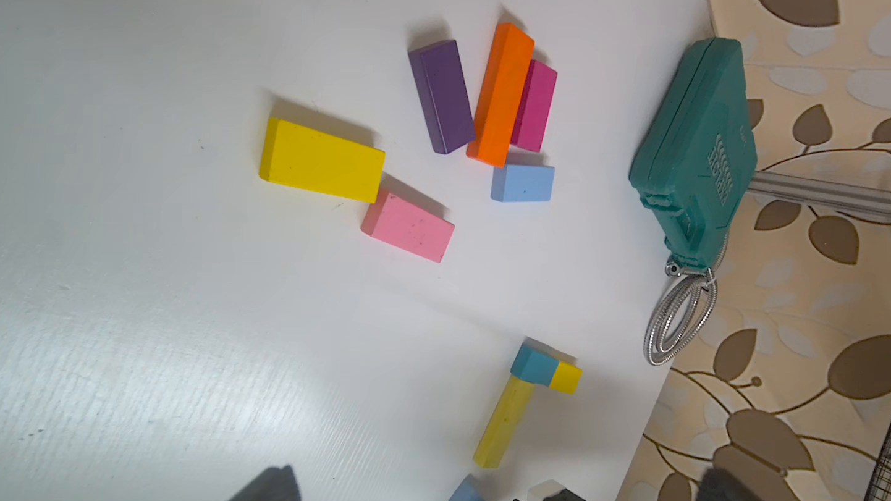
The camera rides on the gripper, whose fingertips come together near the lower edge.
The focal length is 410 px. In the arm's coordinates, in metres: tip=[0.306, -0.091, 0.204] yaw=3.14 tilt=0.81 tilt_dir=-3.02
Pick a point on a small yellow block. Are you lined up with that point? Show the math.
Small yellow block: at (311, 160)
Going straight down, the gripper lands at: (236, 262)
Offset right in the picture: about 0.040 m
Offset up in the picture: about 0.046 m
Picture right, in the arm's axes = (cos(yaw), sin(yaw)) = (cos(3.14), sin(3.14)) = (-1.000, 0.002)
Picture up, in the arm's axes = (-sin(yaw), cos(yaw)) = (-0.002, -1.000)
Move = offset right * picture right + offset up * picture up = 0.040 * (-1.000, 0.002) + 0.046 * (-0.002, -1.000) = (-0.040, -0.046) m
New position = tip + move = (0.306, -0.091) + (-0.040, -0.046) = (0.266, -0.137) m
Distance to move = sqrt((-0.040)^2 + (-0.046)^2) = 0.061 m
Lined up (within 0.02 m)? 0.061 >= 0.02, so no
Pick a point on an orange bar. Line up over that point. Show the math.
Orange bar: at (513, 47)
Going straight down, the gripper lands at: (236, 262)
Offset right in the picture: about 0.188 m
Offset up in the picture: about 0.101 m
Picture right, in the arm's axes = (cos(yaw), sin(yaw)) = (cos(3.14), sin(3.14)) = (-1.000, 0.002)
Picture up, in the arm's axes = (-sin(yaw), cos(yaw)) = (-0.002, -1.000)
Move = offset right * picture right + offset up * picture up = 0.188 * (-1.000, 0.002) + 0.101 * (-0.002, -1.000) = (-0.188, -0.101) m
New position = tip + move = (0.306, -0.091) + (-0.188, -0.101) = (0.118, -0.192) m
Distance to move = sqrt((-0.188)^2 + (-0.101)^2) = 0.213 m
Lined up to begin with (within 0.02 m)? 0.213 >= 0.02, so no
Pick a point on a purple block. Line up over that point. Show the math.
Purple block: at (439, 75)
Going straight down, the gripper lands at: (236, 262)
Offset right in the picture: about 0.124 m
Offset up in the picture: about 0.084 m
Picture right, in the arm's axes = (cos(yaw), sin(yaw)) = (cos(3.14), sin(3.14)) = (-1.000, 0.002)
Picture up, in the arm's axes = (-sin(yaw), cos(yaw)) = (-0.002, -1.000)
Move = offset right * picture right + offset up * picture up = 0.124 * (-1.000, 0.002) + 0.084 * (-0.002, -1.000) = (-0.124, -0.084) m
New position = tip + move = (0.306, -0.091) + (-0.124, -0.084) = (0.182, -0.175) m
Distance to move = sqrt((-0.124)^2 + (-0.084)^2) = 0.150 m
Lined up to begin with (within 0.02 m)? 0.150 >= 0.02, so no
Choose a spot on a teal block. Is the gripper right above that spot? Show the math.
Teal block: at (533, 366)
Going straight down, the gripper lands at: (236, 262)
Offset right in the picture: about 0.226 m
Offset up in the picture: about -0.170 m
Picture right, in the arm's axes = (cos(yaw), sin(yaw)) = (cos(3.14), sin(3.14)) = (-1.000, 0.002)
Picture up, in the arm's axes = (-sin(yaw), cos(yaw)) = (-0.002, -1.000)
Move = offset right * picture right + offset up * picture up = 0.226 * (-1.000, 0.002) + (-0.170) * (-0.002, -1.000) = (-0.226, 0.170) m
New position = tip + move = (0.306, -0.091) + (-0.226, 0.170) = (0.080, 0.079) m
Distance to move = sqrt((-0.226)^2 + 0.170^2) = 0.283 m
Lined up (within 0.02 m)? 0.283 >= 0.02, so no
